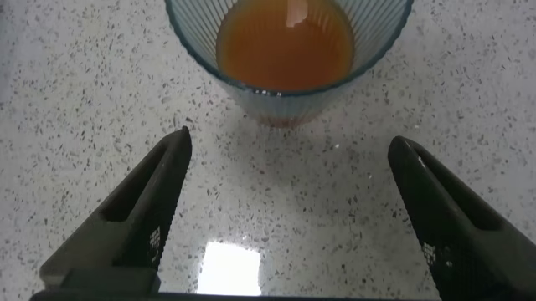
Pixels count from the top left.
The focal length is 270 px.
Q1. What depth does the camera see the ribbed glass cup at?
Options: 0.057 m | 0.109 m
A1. 0.109 m

